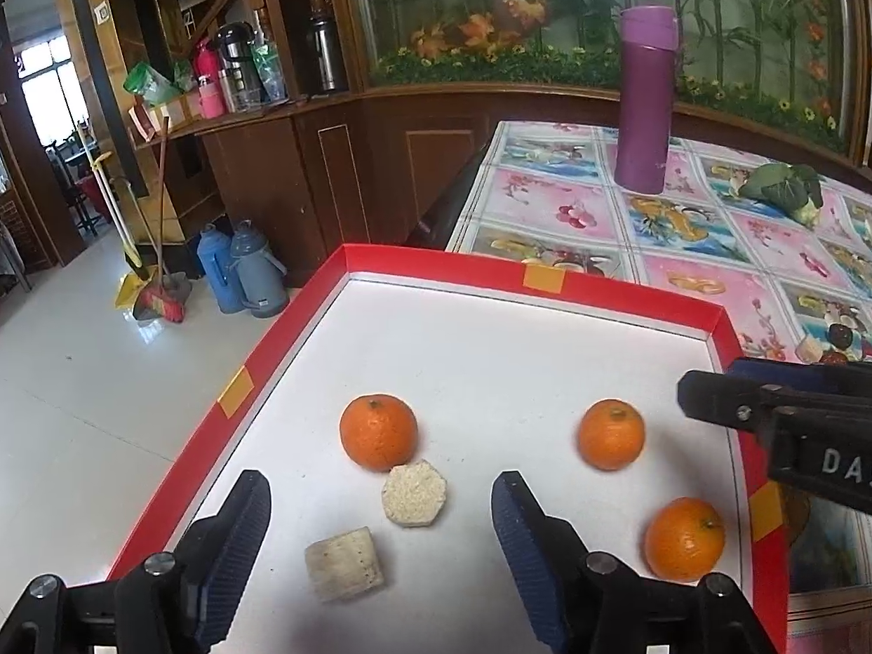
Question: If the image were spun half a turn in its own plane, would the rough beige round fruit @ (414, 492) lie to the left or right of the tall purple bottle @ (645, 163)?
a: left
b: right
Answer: b

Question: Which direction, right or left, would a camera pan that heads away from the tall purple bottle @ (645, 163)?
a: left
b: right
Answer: a

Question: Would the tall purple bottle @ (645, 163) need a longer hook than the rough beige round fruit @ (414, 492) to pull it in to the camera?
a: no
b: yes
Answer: b

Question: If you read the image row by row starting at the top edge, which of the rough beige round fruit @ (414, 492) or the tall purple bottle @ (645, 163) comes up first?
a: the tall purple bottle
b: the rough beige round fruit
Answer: a

